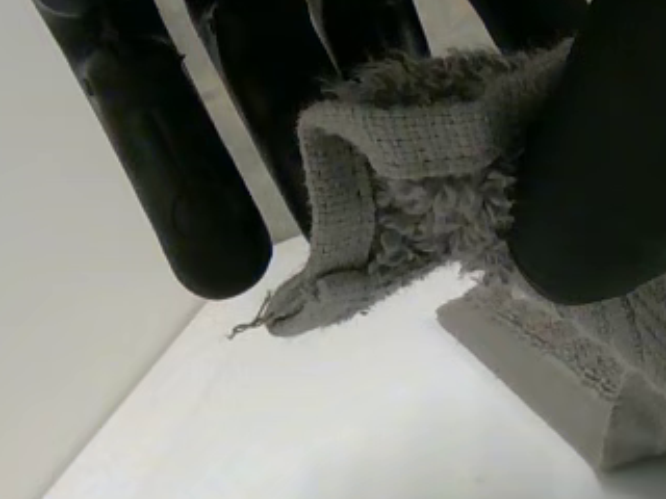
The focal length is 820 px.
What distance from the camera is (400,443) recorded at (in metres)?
0.320

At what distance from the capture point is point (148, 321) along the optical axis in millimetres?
554

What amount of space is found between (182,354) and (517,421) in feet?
0.937

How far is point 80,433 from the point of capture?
1.487 feet

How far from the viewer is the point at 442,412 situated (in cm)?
32.9

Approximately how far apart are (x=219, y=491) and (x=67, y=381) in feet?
0.510

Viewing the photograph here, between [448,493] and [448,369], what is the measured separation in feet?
0.308

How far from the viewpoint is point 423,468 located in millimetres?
296

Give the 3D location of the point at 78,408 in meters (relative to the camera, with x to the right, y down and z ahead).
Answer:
(-0.135, 0.086, 0.461)

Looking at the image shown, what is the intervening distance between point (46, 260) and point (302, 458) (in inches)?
8.47

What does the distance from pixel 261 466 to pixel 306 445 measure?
0.021 m

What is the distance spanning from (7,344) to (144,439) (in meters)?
0.082

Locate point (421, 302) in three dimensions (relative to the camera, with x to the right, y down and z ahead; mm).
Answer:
(50, 30, 452)

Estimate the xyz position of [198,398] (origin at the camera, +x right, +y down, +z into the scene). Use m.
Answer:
(-0.070, 0.080, 0.450)

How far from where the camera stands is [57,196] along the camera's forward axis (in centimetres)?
50.6

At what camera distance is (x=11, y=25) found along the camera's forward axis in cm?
51.2

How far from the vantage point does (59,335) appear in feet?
1.535

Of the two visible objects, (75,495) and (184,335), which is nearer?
(75,495)

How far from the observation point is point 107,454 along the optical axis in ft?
1.398
